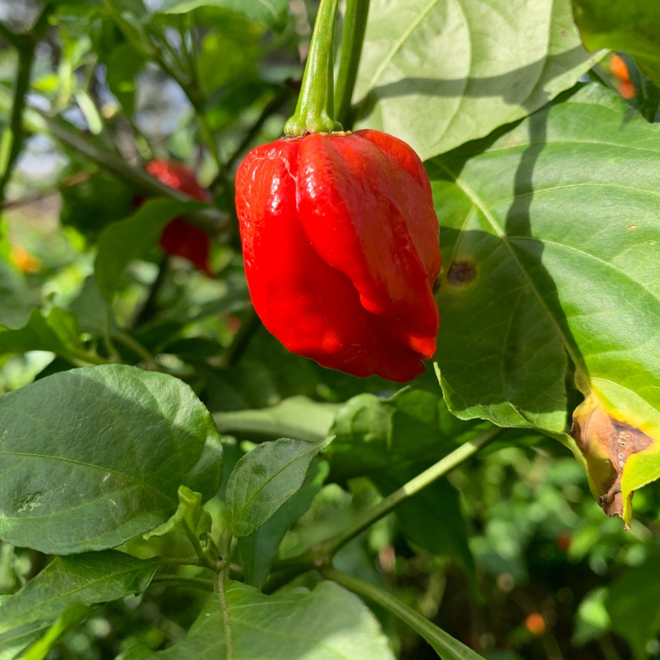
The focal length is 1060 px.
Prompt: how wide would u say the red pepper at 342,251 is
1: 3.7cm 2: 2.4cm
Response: 1: 3.7cm

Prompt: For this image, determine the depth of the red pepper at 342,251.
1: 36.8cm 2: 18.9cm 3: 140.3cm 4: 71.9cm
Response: 2: 18.9cm

